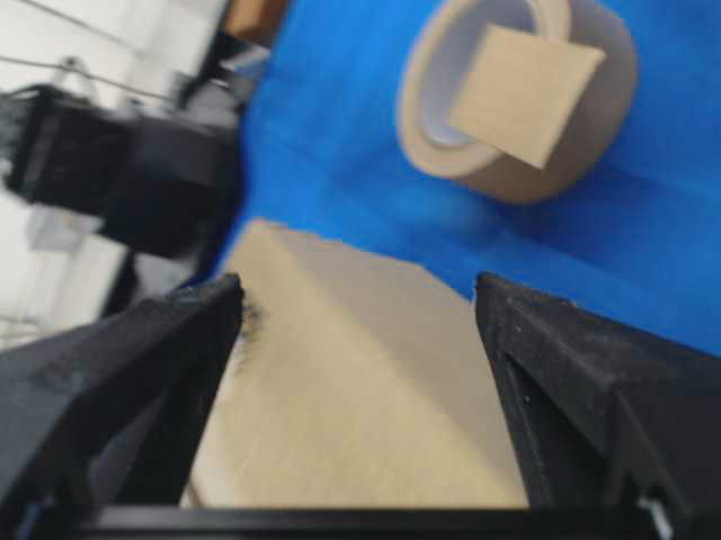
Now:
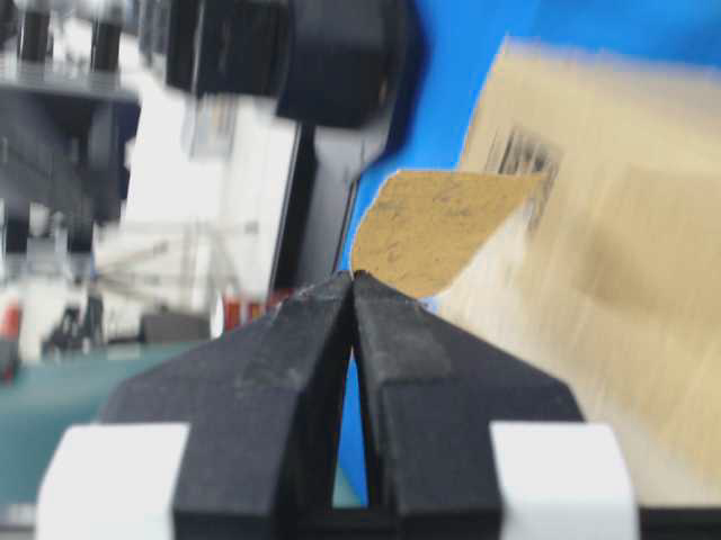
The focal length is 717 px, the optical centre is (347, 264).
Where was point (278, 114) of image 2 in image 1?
[104, 233]
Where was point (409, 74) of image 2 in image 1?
[223, 221]
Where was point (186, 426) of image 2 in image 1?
out of view
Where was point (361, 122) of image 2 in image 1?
[175, 253]
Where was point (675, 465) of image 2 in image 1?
out of view
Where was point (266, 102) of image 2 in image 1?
[92, 219]
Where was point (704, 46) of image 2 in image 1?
[413, 250]
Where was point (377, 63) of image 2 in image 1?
[198, 206]
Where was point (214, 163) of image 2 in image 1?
[59, 258]
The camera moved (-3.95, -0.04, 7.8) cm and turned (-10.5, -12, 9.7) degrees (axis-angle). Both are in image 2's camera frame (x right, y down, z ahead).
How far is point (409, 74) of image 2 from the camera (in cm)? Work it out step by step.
Match in image 1: (223, 221)
Lens distortion: small
With the camera's turn undone = (223, 221) rotated by (10.5, 12, -9.7) degrees = (356, 97)
Disparity in x = 356 − 409 = -53 px
Pixels from centre = 356 − 347 = 9 px
Depth = (focal length × move right − pixels from centre × move ahead) ÷ disparity = (717 × (-3.95) − 9 × 7.8) ÷ (-53) = (-2832.15 − 70.2) ÷ (-53) = -2902.35 ÷ (-53) = 54.8 cm
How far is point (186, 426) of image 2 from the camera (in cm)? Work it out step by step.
Match in image 1: out of view, so can't triangulate
Depth by eye ≈ 6.9 cm
